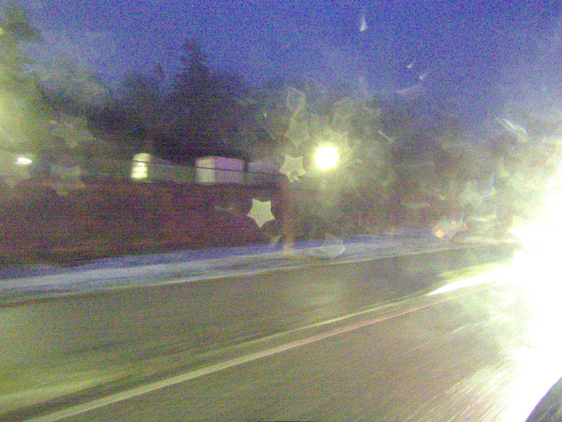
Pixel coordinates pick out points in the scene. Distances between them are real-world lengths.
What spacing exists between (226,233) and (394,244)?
9.87 metres

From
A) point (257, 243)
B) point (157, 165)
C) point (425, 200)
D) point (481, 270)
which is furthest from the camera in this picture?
point (425, 200)

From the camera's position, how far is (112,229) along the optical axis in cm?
1602

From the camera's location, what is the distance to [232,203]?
21989mm

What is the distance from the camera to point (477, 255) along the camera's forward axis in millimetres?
11013

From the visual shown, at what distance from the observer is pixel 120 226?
16306mm

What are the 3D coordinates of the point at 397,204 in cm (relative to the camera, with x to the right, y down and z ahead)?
(1043, -60, 3091)

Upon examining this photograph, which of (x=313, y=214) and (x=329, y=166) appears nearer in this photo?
(x=313, y=214)

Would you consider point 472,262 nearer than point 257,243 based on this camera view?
Yes

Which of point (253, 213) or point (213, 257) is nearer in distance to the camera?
point (213, 257)

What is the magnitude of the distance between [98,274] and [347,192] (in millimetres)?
25195

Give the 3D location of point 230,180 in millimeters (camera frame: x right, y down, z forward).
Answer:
(-3844, -2260, 26604)

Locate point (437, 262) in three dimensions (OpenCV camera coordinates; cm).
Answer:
(429, 135, 950)

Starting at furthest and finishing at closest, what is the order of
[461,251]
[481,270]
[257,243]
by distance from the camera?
[257,243] > [461,251] > [481,270]

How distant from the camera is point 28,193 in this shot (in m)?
13.6

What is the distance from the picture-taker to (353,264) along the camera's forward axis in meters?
9.07

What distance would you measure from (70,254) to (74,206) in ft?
6.82

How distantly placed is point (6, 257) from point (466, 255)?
50.9ft

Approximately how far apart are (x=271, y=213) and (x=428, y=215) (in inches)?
551

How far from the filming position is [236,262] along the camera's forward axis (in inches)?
420

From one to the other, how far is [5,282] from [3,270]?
238 centimetres

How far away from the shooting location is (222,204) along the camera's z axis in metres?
21.3

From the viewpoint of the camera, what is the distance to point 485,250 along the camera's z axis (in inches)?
482
